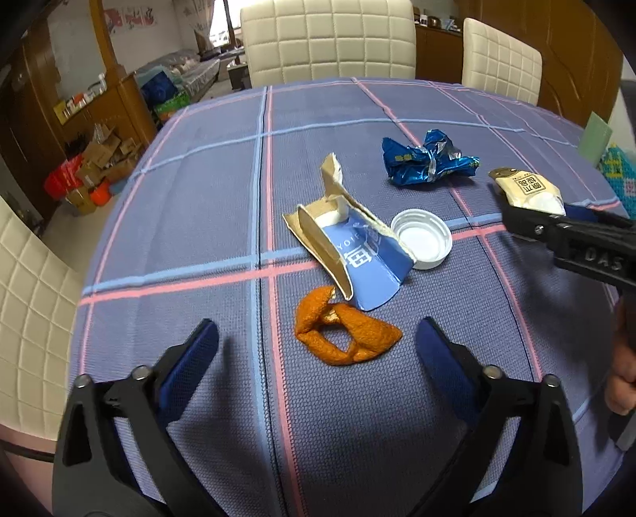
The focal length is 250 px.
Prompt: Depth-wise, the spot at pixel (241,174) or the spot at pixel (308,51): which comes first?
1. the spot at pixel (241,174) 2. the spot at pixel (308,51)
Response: 1. the spot at pixel (241,174)

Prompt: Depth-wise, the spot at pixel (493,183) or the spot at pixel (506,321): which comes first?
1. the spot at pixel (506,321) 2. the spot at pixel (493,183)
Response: 1. the spot at pixel (506,321)

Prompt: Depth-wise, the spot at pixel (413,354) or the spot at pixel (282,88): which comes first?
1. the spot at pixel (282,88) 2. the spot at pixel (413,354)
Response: 2. the spot at pixel (413,354)

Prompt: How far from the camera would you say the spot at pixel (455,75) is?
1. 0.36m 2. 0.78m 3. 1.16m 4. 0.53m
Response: 4. 0.53m

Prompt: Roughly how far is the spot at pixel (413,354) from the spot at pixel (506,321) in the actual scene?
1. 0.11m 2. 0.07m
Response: 2. 0.07m

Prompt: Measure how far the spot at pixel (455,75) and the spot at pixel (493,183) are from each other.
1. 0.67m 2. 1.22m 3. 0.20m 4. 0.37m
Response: 1. 0.67m

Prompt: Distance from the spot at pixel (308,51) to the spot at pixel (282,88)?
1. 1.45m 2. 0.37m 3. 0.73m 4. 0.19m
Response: 4. 0.19m

